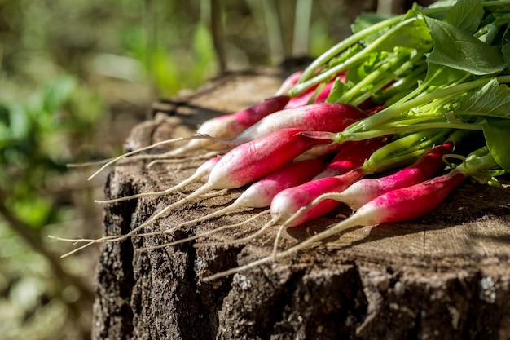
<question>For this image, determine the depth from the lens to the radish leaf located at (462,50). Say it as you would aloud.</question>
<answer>Four hundred thirty-three millimetres.</answer>
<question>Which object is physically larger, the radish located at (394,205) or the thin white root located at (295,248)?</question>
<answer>The radish.</answer>
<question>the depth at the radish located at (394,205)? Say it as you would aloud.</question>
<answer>Four hundred four millimetres.</answer>
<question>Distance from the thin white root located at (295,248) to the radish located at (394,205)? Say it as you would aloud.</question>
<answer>Fifty-one millimetres.</answer>
